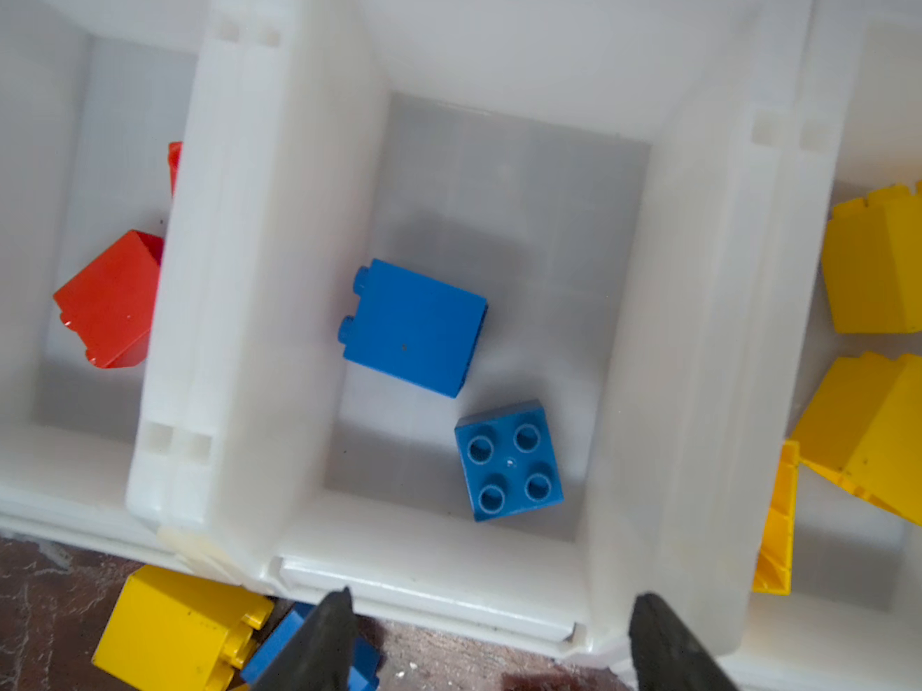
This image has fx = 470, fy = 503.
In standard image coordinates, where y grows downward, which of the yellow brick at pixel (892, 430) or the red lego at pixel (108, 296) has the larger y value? the yellow brick
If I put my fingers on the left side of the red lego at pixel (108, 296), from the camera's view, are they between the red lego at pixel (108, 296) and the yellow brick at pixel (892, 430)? no
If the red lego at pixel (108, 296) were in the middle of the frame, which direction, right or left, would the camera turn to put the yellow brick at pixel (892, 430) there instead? right
